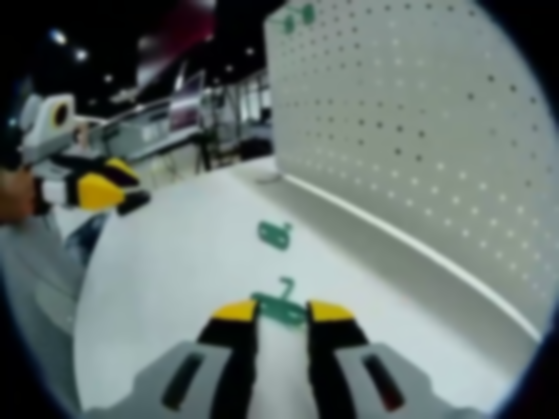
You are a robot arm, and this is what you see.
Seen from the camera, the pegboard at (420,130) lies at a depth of 129 millimeters.
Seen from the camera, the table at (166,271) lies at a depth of 171 millimeters.
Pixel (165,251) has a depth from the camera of 200 millimeters.
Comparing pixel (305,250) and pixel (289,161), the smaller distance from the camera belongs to pixel (305,250).
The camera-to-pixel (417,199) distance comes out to 161 millimeters.
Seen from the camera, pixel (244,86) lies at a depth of 4619 millimeters.
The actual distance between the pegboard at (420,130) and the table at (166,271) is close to 307 millimeters.
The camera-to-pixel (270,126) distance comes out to 2314 millimeters.
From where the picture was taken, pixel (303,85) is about 235 millimeters away.
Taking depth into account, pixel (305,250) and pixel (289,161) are 212 millimeters apart.
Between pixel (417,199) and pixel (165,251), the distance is 306 millimeters.
